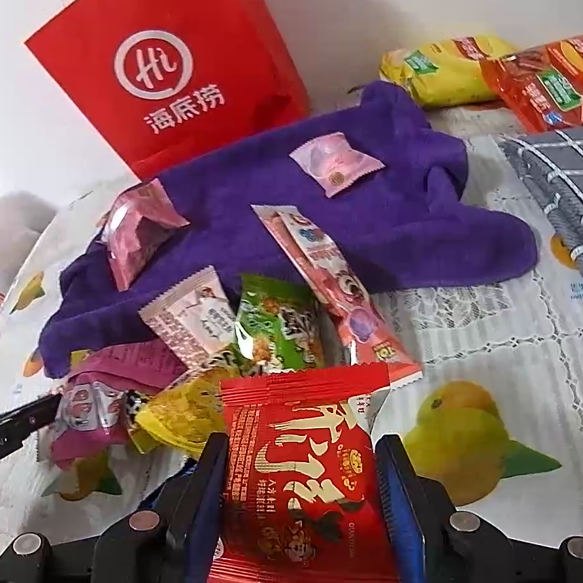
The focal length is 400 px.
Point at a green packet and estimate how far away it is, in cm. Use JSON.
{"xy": [276, 325], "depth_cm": 19.6}
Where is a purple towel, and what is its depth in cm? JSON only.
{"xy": [403, 228], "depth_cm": 21.4}
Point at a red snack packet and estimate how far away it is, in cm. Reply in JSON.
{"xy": [302, 529], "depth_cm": 9.4}
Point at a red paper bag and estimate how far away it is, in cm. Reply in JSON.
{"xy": [171, 54], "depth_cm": 31.1}
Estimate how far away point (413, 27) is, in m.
0.374
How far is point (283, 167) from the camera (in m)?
0.365
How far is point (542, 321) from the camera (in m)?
0.192
